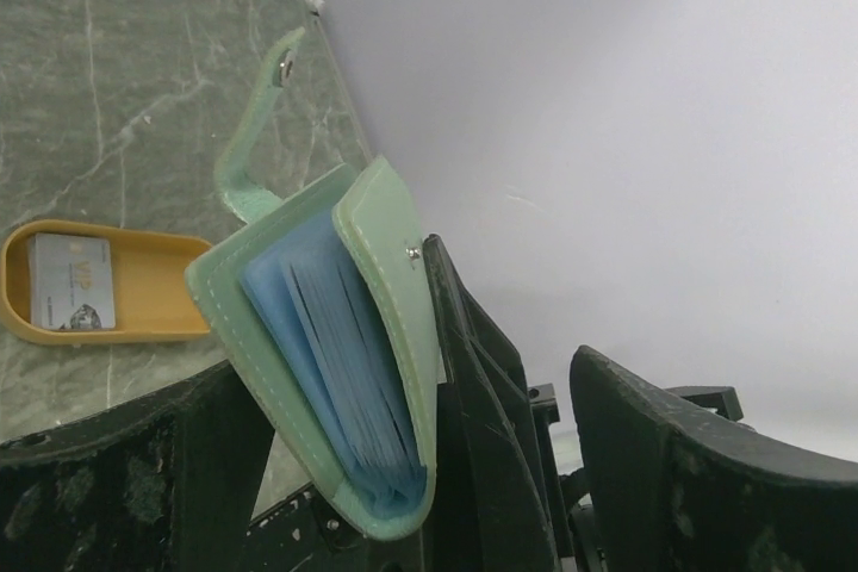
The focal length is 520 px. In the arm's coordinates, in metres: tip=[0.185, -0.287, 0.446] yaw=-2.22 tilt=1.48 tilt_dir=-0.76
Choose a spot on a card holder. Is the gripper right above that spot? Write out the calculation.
Card holder: at (362, 253)
Where the gripper would land: (2, 495)
Error right in the picture ≈ -0.051 m, ignoring height (the point only appears right of the landing spot because of the viewpoint)
Error up in the picture ≈ -0.006 m, ignoring height (the point only appears above the landing spot because of the viewpoint)
Picture right, in the arm's axes = (cos(yaw), sin(yaw)) = (cos(-2.22), sin(-2.22)) = (-0.605, -0.797)
Picture up, in the arm's axes = (-sin(yaw), cos(yaw)) = (0.797, -0.605)
Move = error right × picture right + error up × picture up = -0.051 × (-0.605, -0.797) + (-0.006) × (0.797, -0.605) = (0.026, 0.044) m
New position = tip + move = (0.185, -0.287) + (0.026, 0.044) = (0.211, -0.243) m
Distance to move = √(0.026² + 0.044²) = 0.051 m
Lined up (within 0.02 m)? 0.051 ≥ 0.02, so no
